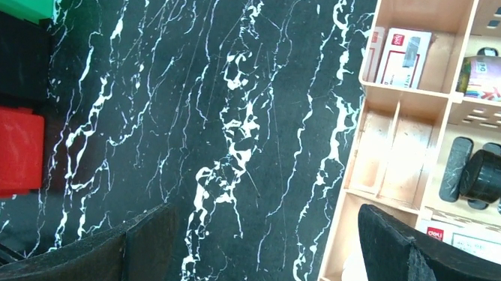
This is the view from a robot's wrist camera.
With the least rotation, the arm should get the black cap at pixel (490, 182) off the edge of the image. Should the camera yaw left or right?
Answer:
left
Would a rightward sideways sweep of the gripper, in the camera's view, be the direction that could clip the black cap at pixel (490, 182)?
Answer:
yes
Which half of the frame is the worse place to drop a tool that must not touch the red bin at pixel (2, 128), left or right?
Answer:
left
